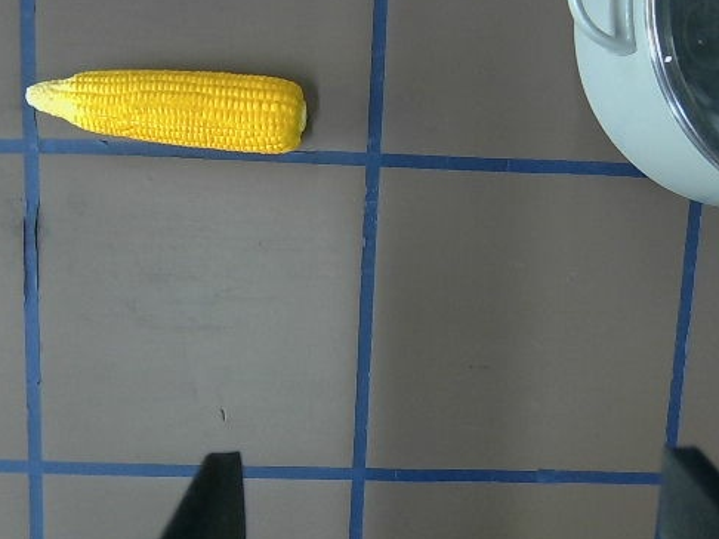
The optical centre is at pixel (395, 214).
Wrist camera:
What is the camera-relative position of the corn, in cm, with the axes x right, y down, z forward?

-14.1, -6.6, 43.8

